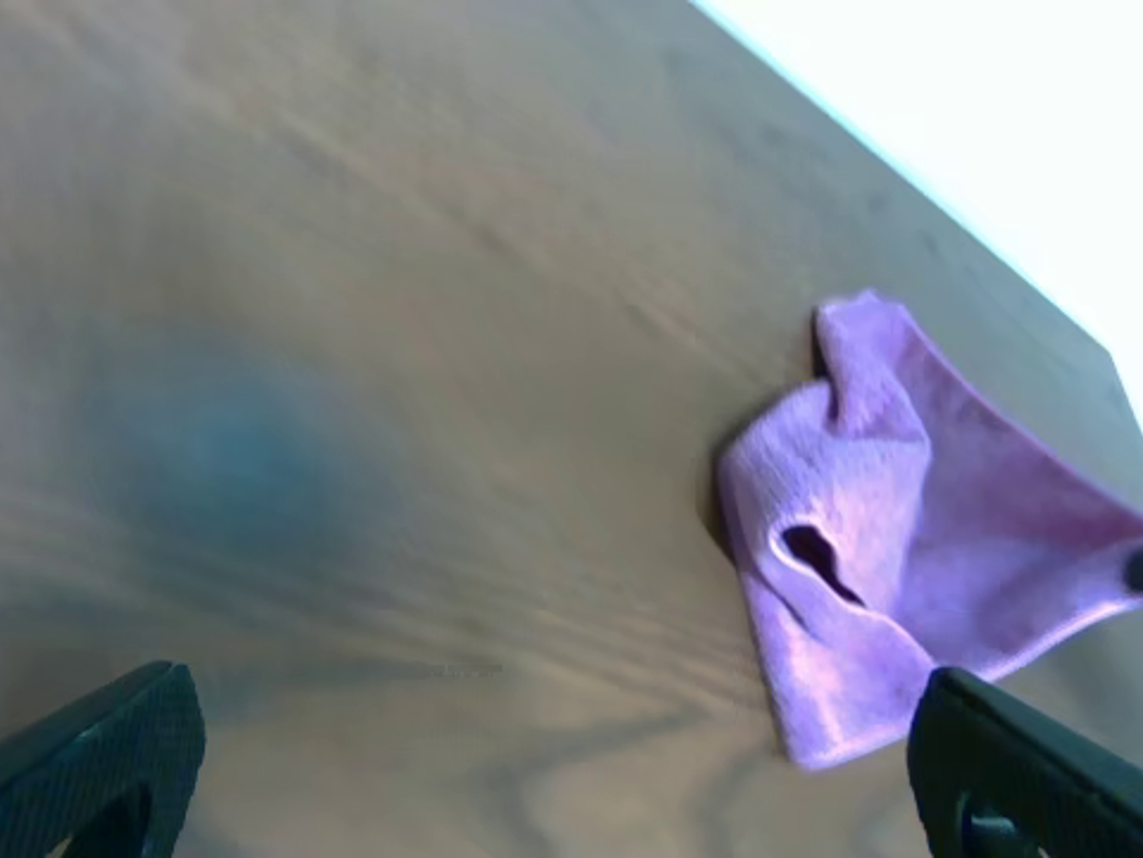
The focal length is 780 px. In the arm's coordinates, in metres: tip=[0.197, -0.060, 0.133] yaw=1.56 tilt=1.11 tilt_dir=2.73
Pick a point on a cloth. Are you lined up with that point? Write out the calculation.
Cloth: at (932, 549)
Going straight down, the gripper lands at: (198, 782)
Offset right in the picture ≈ 0.333 m
Offset up in the picture ≈ 0.128 m
Picture right, in the arm's axes = (cos(yaw), sin(yaw)) = (cos(1.56), sin(1.56)) = (0.011, 1.000)
Picture up, in the arm's axes = (-sin(yaw), cos(yaw)) = (-1.000, 0.011)
Move = offset right × picture right + offset up × picture up = 0.333 × (0.011, 1.000) + 0.128 × (-1.000, 0.011) = (-0.124, 0.334) m
New position = tip + move = (0.197, -0.060) + (-0.124, 0.334) = (0.073, 0.274) m
Length of the move = √((-0.124)² + 0.334²) = 0.356 m
Lined up (within 0.02 m)? 0.356 ≥ 0.02, so no
